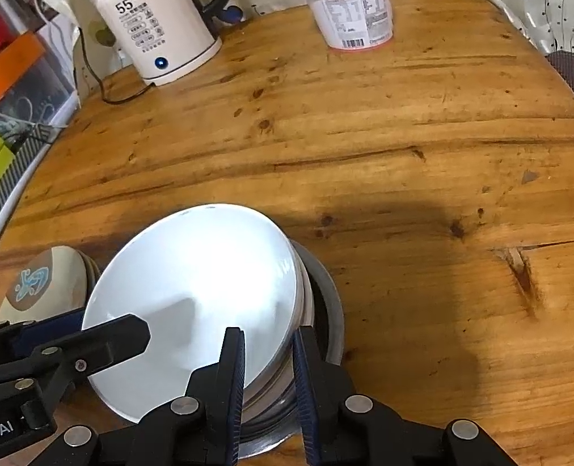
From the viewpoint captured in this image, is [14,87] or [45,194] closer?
[45,194]

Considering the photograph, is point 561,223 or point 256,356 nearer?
point 256,356

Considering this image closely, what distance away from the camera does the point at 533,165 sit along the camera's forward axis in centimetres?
21.2

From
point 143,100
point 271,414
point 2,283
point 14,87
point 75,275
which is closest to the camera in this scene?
point 271,414

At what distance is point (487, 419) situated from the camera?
14.0 cm

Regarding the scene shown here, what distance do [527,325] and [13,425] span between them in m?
0.24

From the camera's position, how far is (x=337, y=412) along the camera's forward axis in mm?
76

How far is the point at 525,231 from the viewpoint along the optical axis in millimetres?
189

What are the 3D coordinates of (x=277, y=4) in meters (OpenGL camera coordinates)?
(-0.009, 0.404, -0.522)

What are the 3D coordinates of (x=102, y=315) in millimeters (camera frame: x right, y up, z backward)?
(-97, -43, -163)

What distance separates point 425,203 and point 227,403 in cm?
19.3

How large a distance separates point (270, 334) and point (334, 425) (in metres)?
0.08

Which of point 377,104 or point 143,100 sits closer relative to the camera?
point 377,104

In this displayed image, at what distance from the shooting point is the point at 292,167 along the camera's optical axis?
28.4cm

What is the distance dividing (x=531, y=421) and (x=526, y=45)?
393mm

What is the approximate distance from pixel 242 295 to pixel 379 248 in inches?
3.76

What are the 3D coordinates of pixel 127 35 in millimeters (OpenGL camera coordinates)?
(-227, 294, -413)

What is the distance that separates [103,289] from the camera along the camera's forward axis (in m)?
0.17

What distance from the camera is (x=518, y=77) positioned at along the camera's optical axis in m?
0.27

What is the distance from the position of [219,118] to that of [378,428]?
355 millimetres

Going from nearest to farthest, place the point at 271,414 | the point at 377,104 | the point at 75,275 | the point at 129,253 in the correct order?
the point at 271,414 < the point at 129,253 < the point at 75,275 < the point at 377,104

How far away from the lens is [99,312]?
16.2 cm

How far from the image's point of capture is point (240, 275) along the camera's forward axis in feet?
0.57
